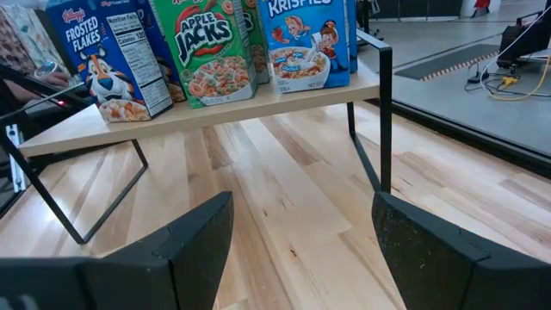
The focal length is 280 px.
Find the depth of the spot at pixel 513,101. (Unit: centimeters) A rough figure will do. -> 242 cm.
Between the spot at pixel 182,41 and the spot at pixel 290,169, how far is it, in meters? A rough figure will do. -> 0.24 m.
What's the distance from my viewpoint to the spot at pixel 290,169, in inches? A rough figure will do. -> 17 in.
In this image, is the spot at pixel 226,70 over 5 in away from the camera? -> Yes.
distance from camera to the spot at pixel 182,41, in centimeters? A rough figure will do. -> 27 cm.
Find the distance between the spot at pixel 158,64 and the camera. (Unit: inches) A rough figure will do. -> 12 in.
